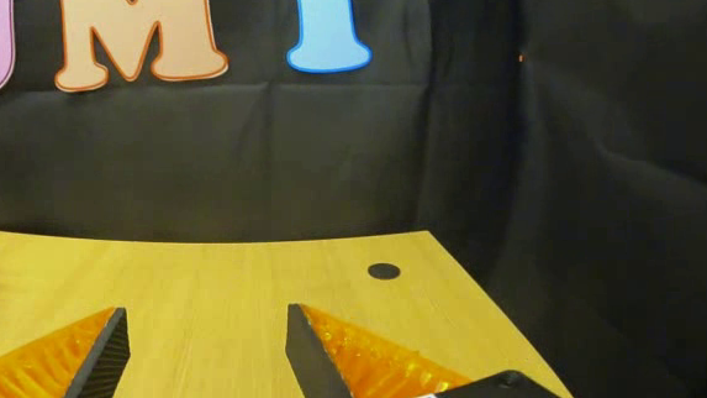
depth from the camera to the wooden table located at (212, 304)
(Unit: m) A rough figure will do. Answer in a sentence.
The camera sees the wooden table located at (212, 304) at a depth of 0.56 metres.
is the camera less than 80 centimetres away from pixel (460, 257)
nope
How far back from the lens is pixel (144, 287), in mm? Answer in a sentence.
The depth of pixel (144, 287) is 577 millimetres.
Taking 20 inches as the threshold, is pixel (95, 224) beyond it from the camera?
yep
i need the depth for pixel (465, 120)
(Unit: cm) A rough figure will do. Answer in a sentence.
The camera is separated from pixel (465, 120) by 85 centimetres.
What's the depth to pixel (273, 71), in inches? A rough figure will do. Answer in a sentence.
The range from the camera to pixel (273, 71) is 28 inches.
